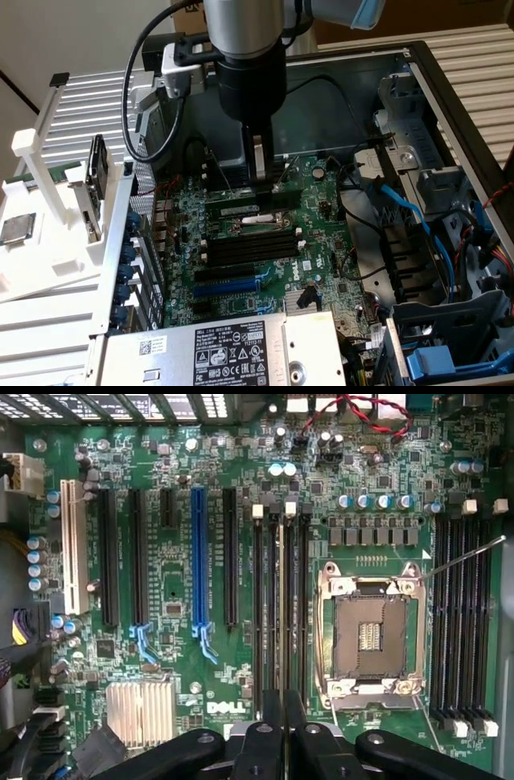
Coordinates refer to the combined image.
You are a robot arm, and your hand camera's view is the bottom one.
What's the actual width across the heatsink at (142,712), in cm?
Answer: 5 centimeters
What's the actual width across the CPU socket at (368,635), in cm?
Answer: 8 centimeters
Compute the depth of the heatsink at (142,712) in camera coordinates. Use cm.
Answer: 24 centimeters
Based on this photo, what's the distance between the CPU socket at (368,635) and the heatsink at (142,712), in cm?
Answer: 16 centimeters
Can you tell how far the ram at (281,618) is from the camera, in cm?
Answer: 24 centimeters
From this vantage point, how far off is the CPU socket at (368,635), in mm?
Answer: 247 millimeters
